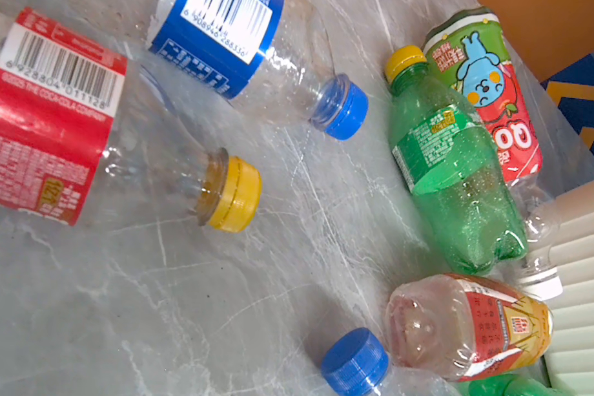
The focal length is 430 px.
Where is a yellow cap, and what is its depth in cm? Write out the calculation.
Pixel: (244, 182)
Endpoints: (226, 231), (250, 165)
Size in pixels = sqrt((250 - 226)**2 + (231 - 165)**2) = 70 px
Real size ~ 2.8 cm
Distance = focal length * real size / size in pixels = 430 * 2.8 / 70 = 17.2 cm
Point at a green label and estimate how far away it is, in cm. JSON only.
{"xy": [425, 147], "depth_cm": 28.4}
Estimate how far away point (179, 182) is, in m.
0.166
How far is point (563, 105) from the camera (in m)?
0.548
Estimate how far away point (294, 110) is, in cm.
22.5
